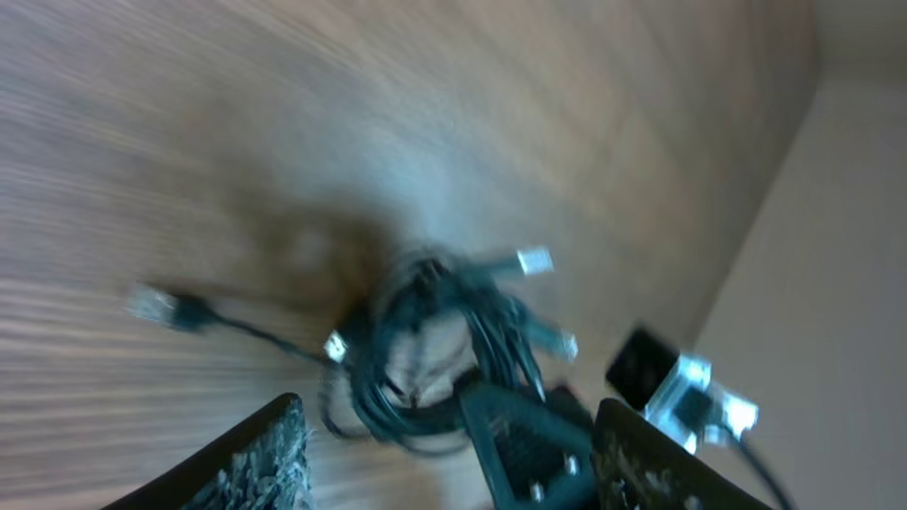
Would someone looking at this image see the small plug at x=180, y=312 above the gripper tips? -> yes
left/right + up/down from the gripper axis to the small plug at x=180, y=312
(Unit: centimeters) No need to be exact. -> 12 centimeters to the left and 4 centimeters down
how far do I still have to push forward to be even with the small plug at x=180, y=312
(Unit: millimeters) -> 101 millimeters
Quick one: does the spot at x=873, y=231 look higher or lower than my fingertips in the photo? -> higher
